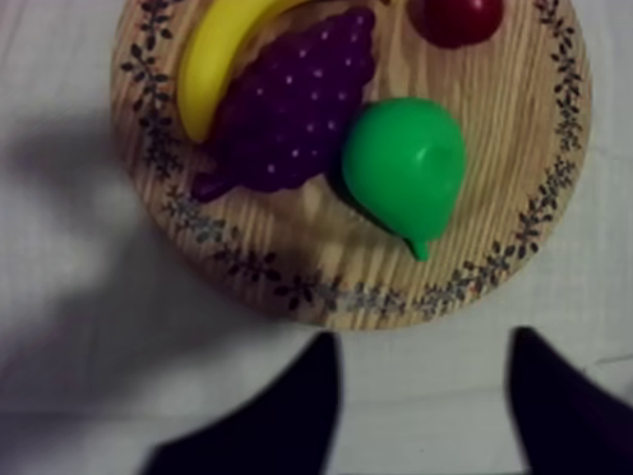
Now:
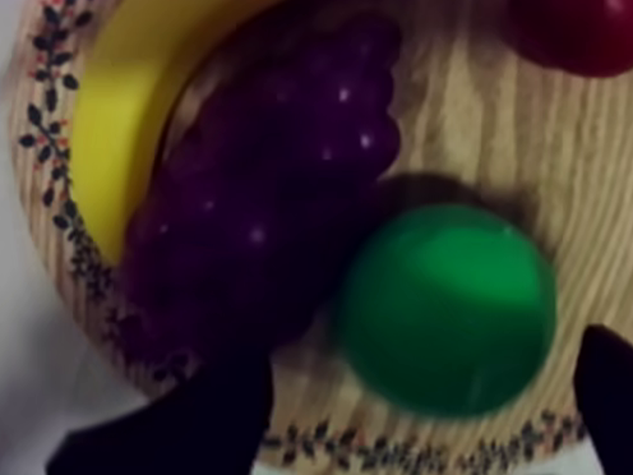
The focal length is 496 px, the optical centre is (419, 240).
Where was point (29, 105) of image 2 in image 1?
[133, 44]
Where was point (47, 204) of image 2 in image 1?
[136, 110]
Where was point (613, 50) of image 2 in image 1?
[478, 25]
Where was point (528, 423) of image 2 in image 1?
[456, 271]
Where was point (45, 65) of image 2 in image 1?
[148, 21]
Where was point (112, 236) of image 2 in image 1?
[204, 114]
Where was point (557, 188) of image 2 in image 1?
[453, 114]
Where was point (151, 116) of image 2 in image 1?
[242, 45]
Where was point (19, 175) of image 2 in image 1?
[116, 89]
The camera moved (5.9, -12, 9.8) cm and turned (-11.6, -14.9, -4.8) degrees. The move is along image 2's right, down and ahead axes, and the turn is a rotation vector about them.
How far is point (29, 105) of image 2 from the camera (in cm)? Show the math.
Match in image 1: (133, 44)
Lens distortion: too large to triangulate
Depth by eye ≈ 14.1 cm
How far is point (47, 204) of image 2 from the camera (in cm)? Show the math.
Match in image 1: (136, 110)
Lens distortion: too large to triangulate
Depth by eye ≈ 15.3 cm
